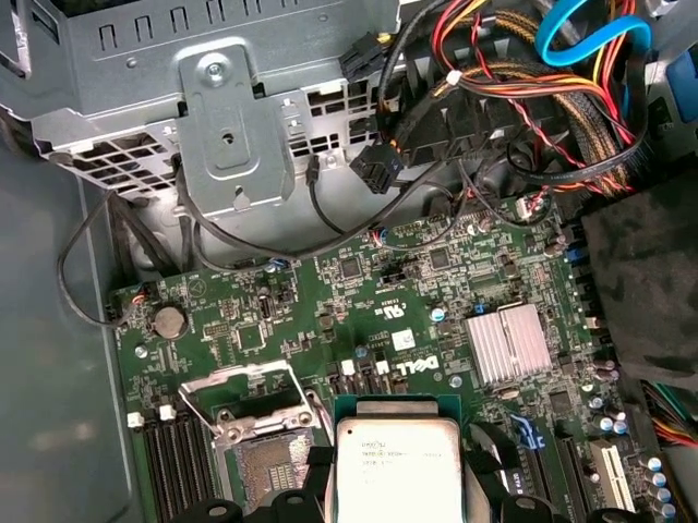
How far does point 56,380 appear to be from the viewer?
22.7cm

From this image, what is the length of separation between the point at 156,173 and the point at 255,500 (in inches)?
8.47

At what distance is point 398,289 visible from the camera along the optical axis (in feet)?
0.925

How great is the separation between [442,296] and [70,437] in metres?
0.227

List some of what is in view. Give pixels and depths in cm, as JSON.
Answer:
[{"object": "green board", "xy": [328, 294], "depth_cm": 28.3}, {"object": "cpu cover", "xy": [240, 375], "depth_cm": 27.8}]

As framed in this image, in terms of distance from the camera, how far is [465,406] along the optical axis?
271 mm

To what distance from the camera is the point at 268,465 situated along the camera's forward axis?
0.882 ft

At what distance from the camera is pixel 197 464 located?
0.884ft

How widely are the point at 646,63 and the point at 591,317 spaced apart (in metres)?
0.146

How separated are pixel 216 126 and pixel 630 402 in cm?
28.2

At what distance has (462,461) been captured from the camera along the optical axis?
0.426 ft

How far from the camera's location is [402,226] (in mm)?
286

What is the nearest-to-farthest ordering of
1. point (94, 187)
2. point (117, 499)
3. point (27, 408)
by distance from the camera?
point (27, 408) < point (117, 499) < point (94, 187)

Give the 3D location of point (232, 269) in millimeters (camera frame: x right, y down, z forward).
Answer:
(-76, 1, 283)

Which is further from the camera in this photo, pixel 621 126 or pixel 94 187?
pixel 94 187

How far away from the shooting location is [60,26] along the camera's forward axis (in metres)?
0.214

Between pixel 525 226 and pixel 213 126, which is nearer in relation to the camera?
pixel 213 126

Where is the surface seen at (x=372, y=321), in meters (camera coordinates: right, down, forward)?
(0.015, 0.035, 0.280)
